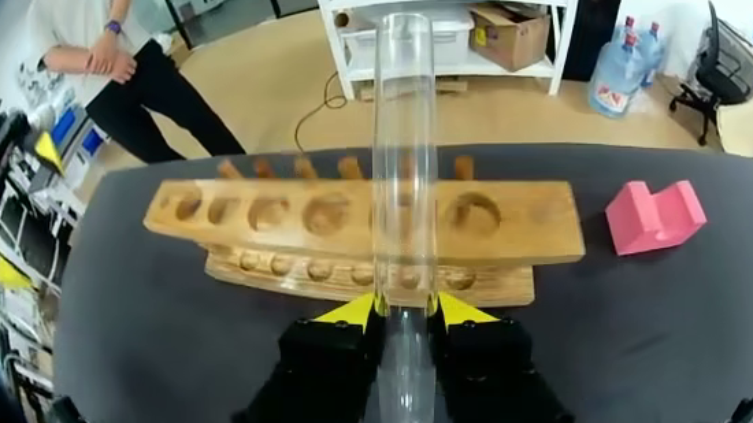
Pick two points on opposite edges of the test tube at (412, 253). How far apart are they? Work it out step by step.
True span: about 2.1 cm
Edge pixels: (374, 253), (436, 253)
Span in pixels = 436 - 374 = 62 px
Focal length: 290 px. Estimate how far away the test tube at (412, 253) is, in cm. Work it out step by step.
Distance = focal length * true span / span in pixels = 290 * 2.1 / 62 = 9.8 cm
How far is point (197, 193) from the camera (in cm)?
13.3
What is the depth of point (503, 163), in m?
0.234
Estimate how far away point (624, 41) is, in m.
1.036
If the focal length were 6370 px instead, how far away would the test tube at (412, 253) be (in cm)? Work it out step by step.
Distance = focal length * true span / span in pixels = 6370 * 2.1 / 62 = 215.8 cm
